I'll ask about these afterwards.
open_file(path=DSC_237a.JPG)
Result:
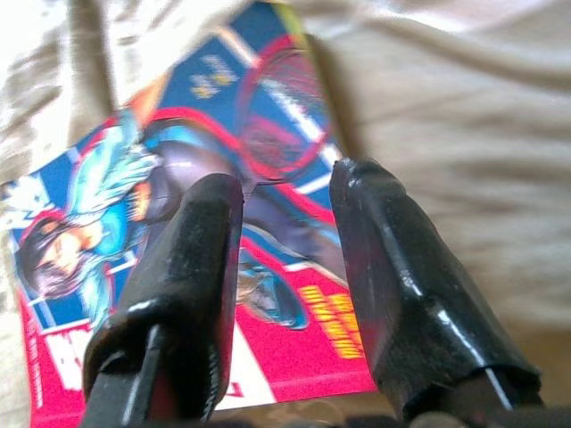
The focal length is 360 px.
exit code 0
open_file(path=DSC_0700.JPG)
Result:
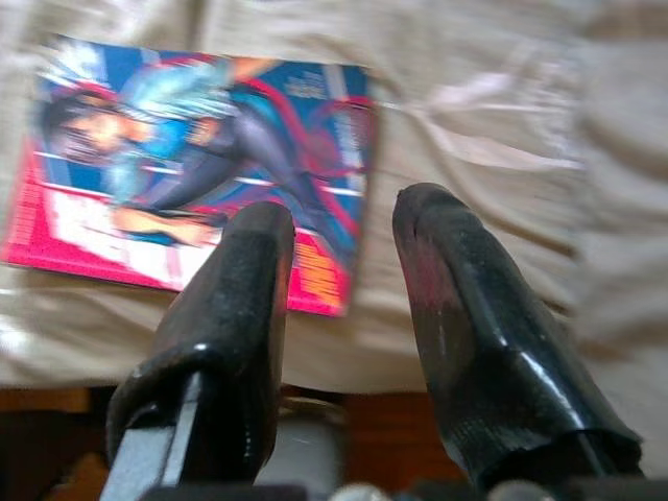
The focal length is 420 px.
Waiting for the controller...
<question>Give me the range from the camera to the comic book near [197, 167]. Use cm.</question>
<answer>25.9 centimetres</answer>
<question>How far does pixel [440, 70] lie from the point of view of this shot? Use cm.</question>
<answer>26.2 centimetres</answer>
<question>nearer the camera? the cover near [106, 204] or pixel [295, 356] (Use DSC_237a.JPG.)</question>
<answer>Pixel [295, 356]</answer>
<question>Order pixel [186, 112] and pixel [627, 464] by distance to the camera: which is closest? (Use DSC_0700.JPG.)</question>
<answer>Pixel [627, 464]</answer>
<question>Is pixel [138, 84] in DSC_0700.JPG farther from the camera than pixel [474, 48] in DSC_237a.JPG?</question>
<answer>Yep</answer>
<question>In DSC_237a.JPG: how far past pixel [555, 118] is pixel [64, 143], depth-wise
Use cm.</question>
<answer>10.2 centimetres</answer>
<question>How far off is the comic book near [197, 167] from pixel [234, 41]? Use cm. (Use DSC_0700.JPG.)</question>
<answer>8.8 centimetres</answer>
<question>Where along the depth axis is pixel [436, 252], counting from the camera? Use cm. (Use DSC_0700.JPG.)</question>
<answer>7.1 centimetres</answer>
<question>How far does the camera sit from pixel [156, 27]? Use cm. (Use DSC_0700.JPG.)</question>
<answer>27.1 centimetres</answer>
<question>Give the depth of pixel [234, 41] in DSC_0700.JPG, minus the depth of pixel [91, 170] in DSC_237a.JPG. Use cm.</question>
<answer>8.4 centimetres</answer>
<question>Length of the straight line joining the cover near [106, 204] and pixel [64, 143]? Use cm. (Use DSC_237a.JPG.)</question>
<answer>5.8 centimetres</answer>
